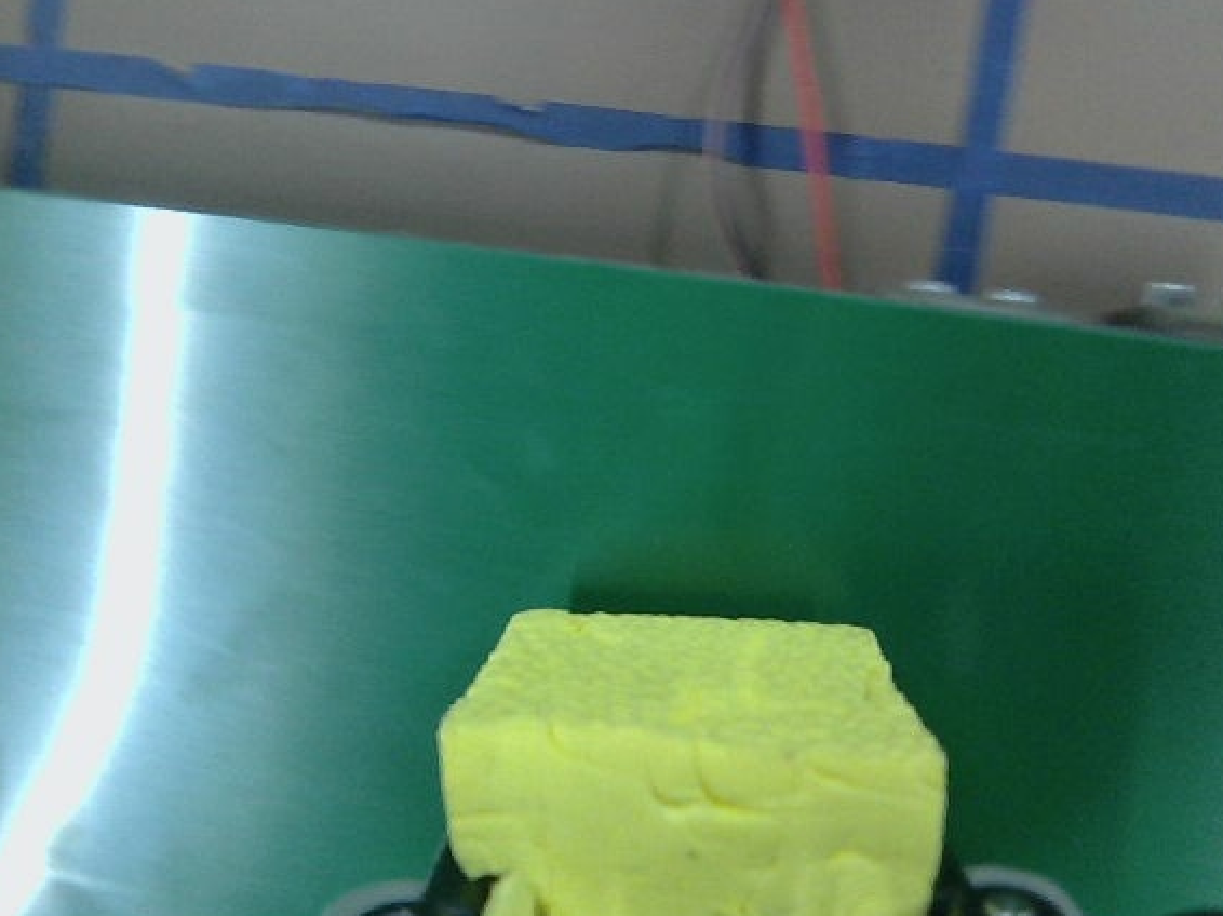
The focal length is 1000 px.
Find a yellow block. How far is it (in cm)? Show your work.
Position in the image: (692, 793)
Edges: (446, 793), (943, 793)
Apparent size = 943 - 446 = 497 px
Actual size: about 6.1 cm
Depth = focal length * actual size / apparent size = 1000 * 6.1 / 497 = 12.3 cm
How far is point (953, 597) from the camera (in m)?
0.18
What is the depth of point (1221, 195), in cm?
23.1
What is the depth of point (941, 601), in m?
0.18
